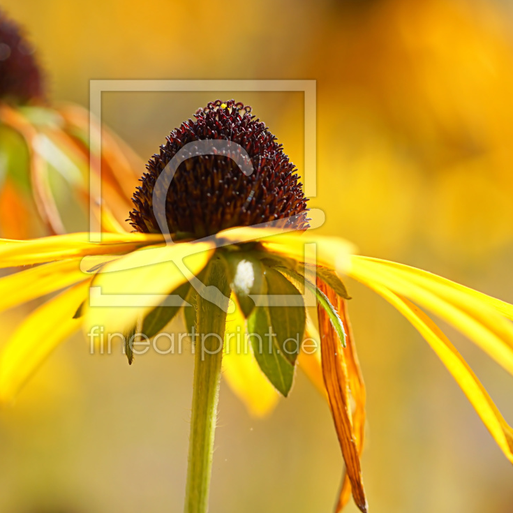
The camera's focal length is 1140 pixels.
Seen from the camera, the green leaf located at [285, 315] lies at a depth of thirteen centimetres.
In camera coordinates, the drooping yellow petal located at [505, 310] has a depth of twelve centimetres.
